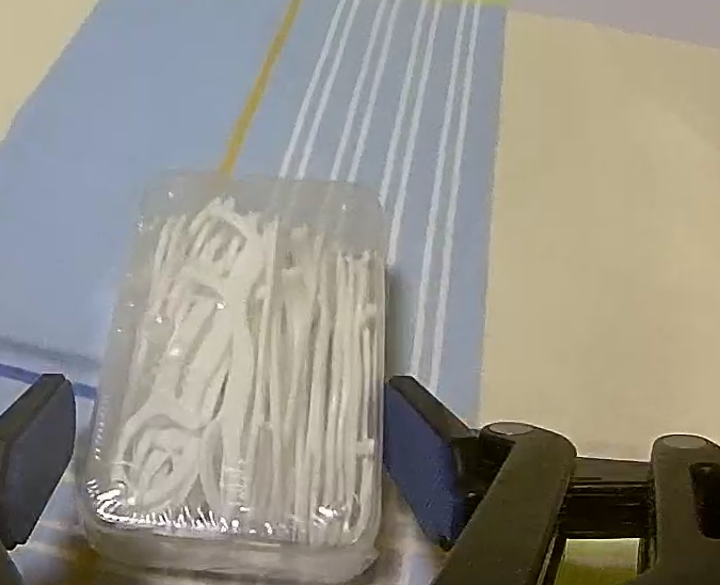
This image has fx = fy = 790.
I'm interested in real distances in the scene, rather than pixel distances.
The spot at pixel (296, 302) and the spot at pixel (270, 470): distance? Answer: roughly 3.2 centimeters
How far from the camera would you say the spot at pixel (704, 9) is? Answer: roughly 29.7 centimeters
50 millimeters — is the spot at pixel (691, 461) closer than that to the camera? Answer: no
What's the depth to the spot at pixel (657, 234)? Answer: roughly 22.3 centimeters
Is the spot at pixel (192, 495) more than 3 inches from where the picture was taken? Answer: yes
